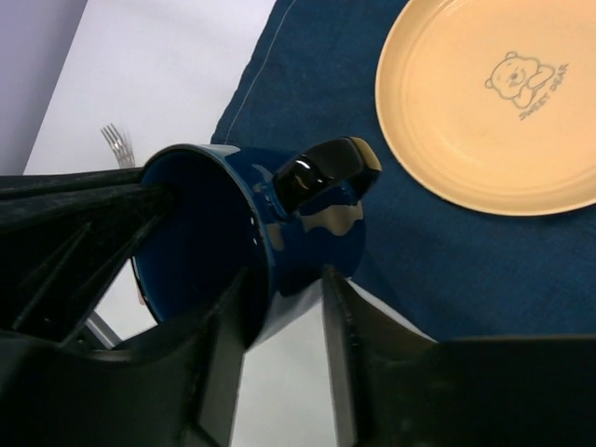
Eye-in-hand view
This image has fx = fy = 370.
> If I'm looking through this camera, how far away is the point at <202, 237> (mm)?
Around 188 millimetres.
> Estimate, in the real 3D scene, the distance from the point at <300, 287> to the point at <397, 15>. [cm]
Around 27 centimetres.
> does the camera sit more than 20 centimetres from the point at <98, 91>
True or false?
True.
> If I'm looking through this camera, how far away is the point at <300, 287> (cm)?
Around 14 centimetres.
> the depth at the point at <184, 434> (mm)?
Around 71 millimetres.
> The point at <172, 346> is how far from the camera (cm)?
Around 7 centimetres.
